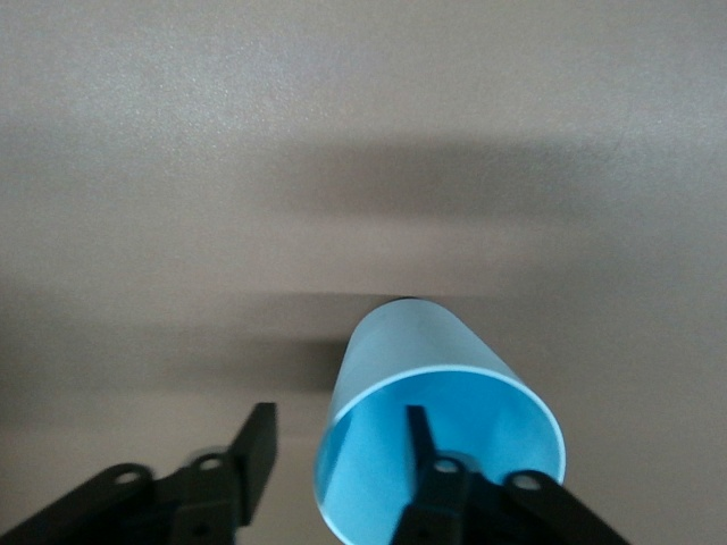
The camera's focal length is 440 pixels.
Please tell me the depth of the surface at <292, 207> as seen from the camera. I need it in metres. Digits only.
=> 0.189
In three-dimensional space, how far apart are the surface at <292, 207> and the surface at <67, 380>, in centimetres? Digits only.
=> 14.0
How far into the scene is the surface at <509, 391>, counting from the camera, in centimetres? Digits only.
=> 16.4
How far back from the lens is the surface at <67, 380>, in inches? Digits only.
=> 8.3
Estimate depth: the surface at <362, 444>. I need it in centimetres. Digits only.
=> 18.0
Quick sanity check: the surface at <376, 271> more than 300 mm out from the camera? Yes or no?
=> no
